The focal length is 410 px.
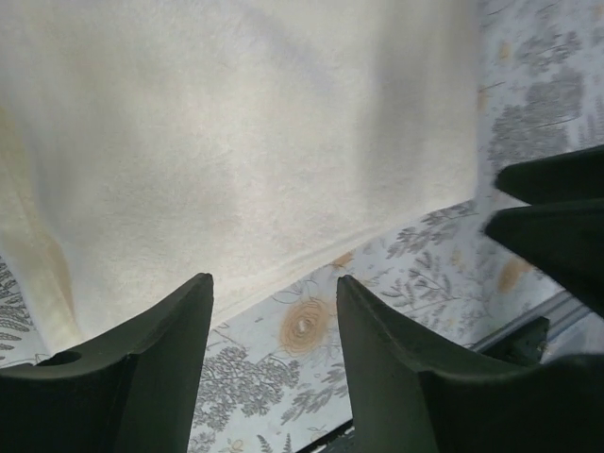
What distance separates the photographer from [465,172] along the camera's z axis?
32.0 cm

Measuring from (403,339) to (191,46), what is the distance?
6.06 inches

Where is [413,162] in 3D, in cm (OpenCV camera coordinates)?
(7.8, -4.5, 29.1)

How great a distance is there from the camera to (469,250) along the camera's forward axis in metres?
0.374

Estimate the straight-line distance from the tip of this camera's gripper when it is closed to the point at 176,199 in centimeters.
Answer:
7.7

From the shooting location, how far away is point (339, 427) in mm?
332

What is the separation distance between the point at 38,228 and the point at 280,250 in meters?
0.122

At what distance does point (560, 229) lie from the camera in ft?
0.566

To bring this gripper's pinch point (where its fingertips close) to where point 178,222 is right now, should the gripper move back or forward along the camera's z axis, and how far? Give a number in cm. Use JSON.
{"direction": "forward", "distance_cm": 5.1}

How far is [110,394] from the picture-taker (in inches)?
2.33

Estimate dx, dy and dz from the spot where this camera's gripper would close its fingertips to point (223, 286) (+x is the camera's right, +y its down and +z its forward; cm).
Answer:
(-3.2, 1.1, 6.9)

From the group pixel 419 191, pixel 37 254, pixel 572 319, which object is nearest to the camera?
pixel 37 254

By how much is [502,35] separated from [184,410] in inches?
13.48

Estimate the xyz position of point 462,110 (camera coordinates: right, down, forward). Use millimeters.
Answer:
(120, -86, 309)

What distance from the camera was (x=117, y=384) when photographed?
0.202 feet

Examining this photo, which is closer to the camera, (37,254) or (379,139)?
(37,254)

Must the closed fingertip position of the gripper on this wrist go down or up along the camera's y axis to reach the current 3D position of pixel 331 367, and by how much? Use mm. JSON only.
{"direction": "down", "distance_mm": 85}

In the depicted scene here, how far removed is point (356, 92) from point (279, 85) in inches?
2.26

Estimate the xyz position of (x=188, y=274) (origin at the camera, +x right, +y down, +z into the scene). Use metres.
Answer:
(-0.060, 0.025, 0.210)

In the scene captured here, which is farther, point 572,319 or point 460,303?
point 572,319

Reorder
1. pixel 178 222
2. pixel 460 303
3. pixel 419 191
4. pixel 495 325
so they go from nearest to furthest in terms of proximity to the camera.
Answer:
pixel 178 222 < pixel 419 191 < pixel 460 303 < pixel 495 325

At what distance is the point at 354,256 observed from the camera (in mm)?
287

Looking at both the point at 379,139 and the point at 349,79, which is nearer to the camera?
the point at 349,79

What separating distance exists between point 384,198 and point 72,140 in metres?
0.197

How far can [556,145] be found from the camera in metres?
0.416

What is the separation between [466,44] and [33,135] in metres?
0.281

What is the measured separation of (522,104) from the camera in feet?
1.185
